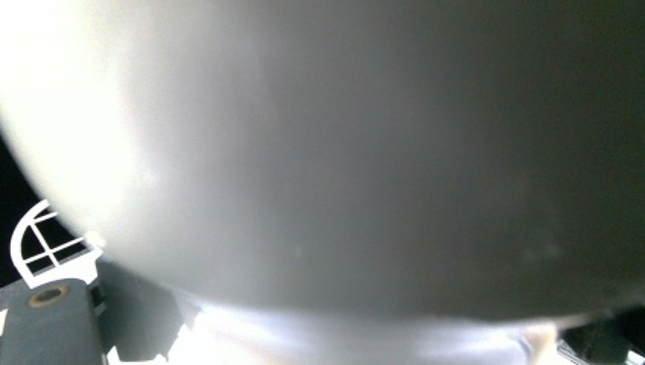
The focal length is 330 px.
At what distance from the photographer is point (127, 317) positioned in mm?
69
